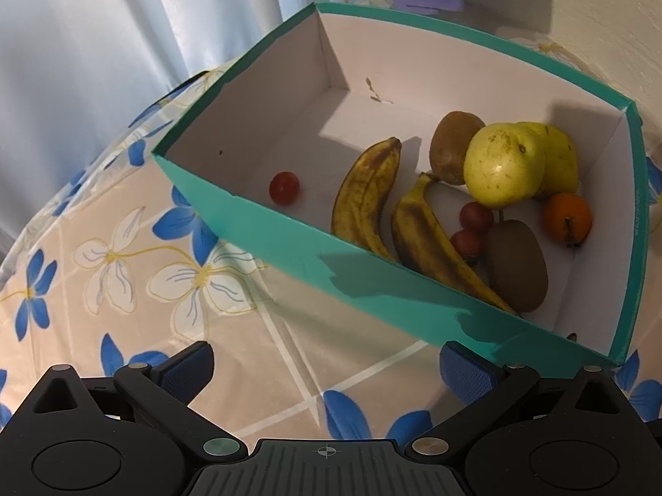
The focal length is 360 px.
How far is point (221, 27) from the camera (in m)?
0.385
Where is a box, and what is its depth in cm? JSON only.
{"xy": [344, 77], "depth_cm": 33.1}
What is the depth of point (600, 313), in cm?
15.2
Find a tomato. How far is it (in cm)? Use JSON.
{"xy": [286, 186], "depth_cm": 28.1}
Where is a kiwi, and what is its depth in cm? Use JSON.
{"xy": [517, 271], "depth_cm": 21.3}
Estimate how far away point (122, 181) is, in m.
0.341
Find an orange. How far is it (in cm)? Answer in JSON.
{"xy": [567, 218], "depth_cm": 21.4}
